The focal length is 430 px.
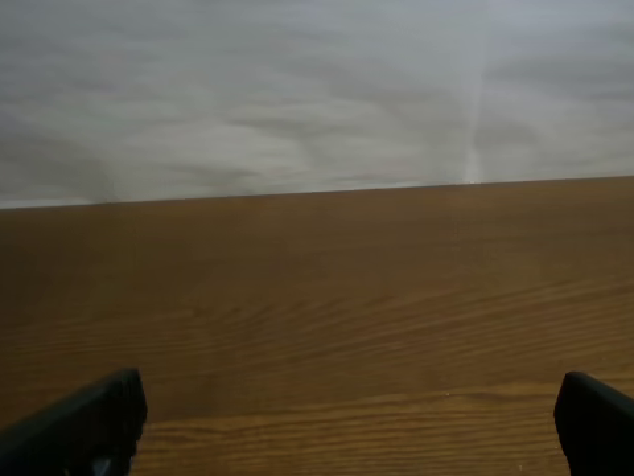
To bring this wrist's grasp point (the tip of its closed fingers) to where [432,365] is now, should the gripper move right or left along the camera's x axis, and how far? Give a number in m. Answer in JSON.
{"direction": "right", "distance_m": 0.086}

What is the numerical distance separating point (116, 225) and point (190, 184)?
116mm

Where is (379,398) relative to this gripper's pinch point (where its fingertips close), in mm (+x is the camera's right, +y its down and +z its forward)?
(40, 82, 214)

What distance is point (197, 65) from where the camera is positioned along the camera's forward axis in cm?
55.7

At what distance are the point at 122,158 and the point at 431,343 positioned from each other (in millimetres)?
489

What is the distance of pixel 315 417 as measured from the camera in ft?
0.98

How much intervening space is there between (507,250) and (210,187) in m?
0.42

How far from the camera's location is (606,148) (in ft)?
2.10

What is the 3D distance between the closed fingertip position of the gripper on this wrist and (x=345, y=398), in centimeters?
23.2

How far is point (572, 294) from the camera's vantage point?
40.4cm

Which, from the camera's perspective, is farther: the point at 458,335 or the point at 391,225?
the point at 391,225

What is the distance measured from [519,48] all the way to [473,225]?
255mm

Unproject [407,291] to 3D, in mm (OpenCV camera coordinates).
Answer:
(91, 53, 422)

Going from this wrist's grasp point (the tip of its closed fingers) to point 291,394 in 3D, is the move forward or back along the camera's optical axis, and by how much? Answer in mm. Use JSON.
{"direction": "forward", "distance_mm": 222}

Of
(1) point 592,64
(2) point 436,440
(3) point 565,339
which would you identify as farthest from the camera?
(1) point 592,64

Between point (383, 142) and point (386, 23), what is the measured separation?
0.513 ft

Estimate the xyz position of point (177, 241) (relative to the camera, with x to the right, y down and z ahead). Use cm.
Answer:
(-16.9, 0.4, 53.4)

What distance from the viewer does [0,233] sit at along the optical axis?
573mm

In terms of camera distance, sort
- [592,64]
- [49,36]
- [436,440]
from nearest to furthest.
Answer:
[436,440], [49,36], [592,64]

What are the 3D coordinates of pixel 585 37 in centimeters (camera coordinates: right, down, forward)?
(36.8, -27.4, 55.8)

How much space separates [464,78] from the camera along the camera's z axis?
580 mm

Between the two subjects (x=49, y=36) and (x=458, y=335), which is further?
(x=49, y=36)

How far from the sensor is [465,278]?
0.44 metres

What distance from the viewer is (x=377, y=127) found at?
60.9 cm

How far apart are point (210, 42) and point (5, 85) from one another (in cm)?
26.1

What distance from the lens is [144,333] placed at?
0.39 meters
